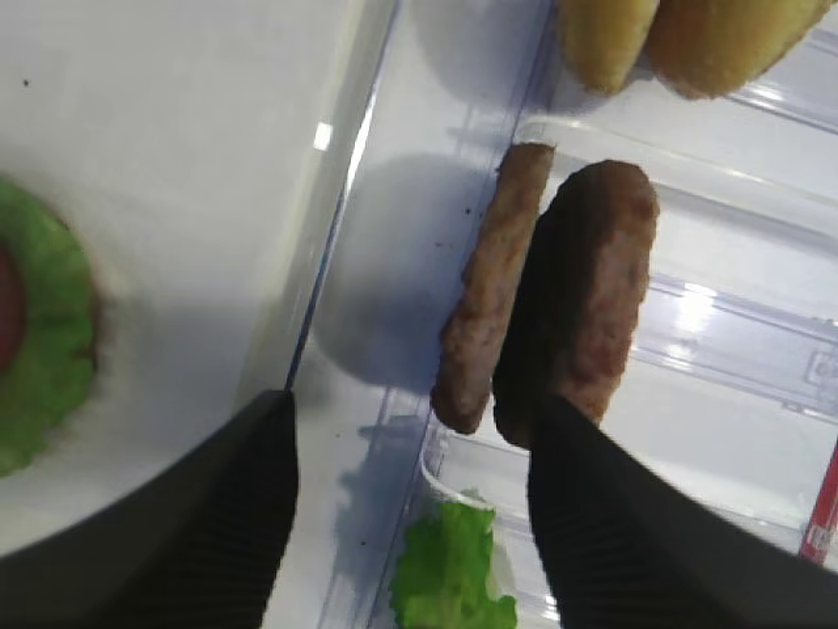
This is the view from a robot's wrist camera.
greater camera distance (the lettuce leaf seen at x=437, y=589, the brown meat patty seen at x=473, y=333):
The lettuce leaf
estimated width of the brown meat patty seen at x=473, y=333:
0.5in
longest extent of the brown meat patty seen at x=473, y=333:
3.2in
